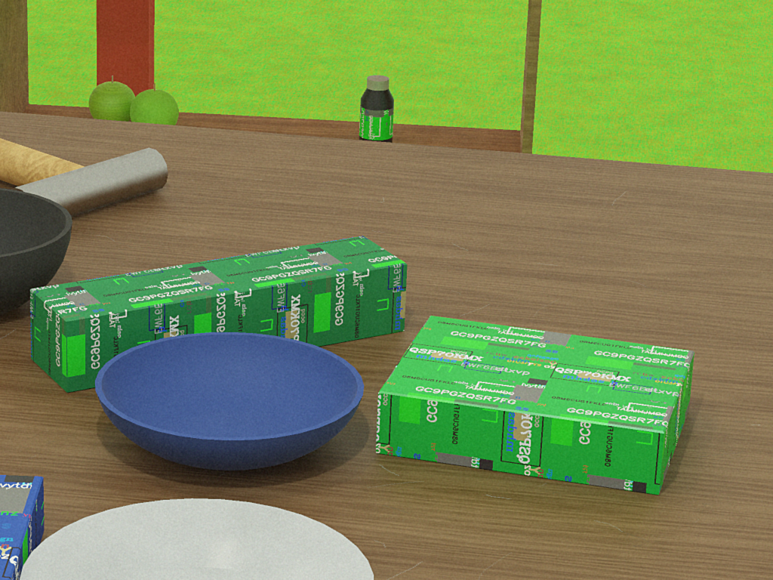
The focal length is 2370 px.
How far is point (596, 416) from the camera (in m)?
1.101
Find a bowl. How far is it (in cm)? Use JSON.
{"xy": [229, 398], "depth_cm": 116.9}
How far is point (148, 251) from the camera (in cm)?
137.4
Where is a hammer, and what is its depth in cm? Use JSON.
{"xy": [81, 180], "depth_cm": 141.3}
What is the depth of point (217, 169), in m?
1.516
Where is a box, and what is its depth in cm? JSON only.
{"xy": [537, 404], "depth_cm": 111.1}
